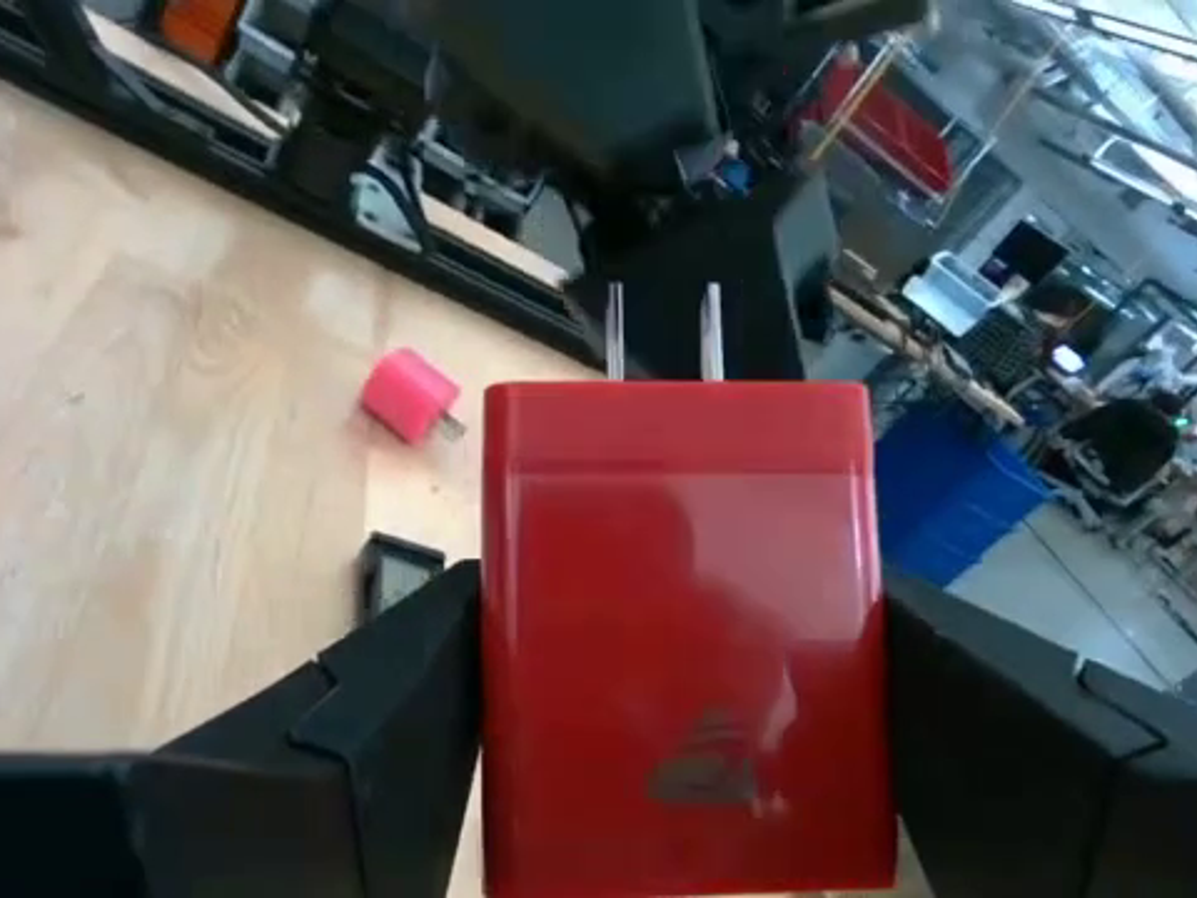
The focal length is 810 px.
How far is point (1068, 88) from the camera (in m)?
4.804
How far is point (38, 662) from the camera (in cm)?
23.6
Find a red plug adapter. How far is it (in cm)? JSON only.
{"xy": [687, 634], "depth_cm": 8.2}
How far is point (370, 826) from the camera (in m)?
0.063
